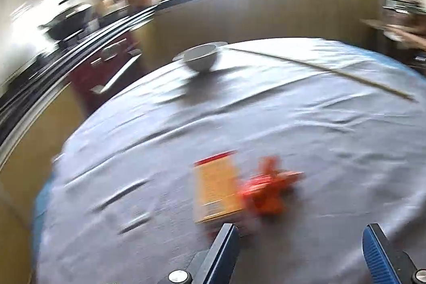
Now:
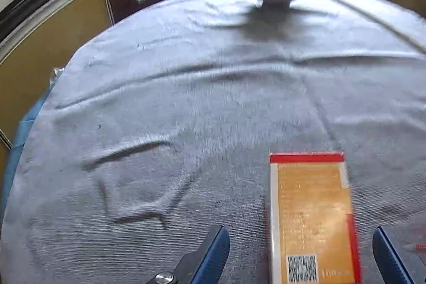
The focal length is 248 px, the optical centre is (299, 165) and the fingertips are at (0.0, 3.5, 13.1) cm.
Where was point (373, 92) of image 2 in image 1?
[274, 113]
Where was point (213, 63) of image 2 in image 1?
[166, 128]
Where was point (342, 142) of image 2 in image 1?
[252, 150]
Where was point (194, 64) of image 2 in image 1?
[154, 131]
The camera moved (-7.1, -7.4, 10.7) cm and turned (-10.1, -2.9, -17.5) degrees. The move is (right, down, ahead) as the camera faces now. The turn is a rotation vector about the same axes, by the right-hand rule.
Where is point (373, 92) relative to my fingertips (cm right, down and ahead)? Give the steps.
Match in image 1: (274, 113)
Lens distortion: too large to triangulate
Estimated depth ~ 27.5 cm
Right of the camera ~ 8.7 cm
Down from the camera ~ -8.6 cm
From the fingertips = (right, down, depth) - fingertips = (8.7, -8.6, 27.5) - (0.0, 3.5, 13.1) = (8.7, -12.1, 14.4) cm
Between the fingers? no
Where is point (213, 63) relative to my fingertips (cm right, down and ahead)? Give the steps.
Match in image 1: (166, 128)
Lens distortion: too large to triangulate
Estimated depth ~ 27.6 cm
Right of the camera ~ -10.7 cm
Down from the camera ~ -12.6 cm
From the fingertips = (right, down, depth) - fingertips = (-10.7, -12.6, 27.6) - (0.0, 3.5, 13.1) = (-10.7, -16.1, 14.5) cm
Between the fingers? no
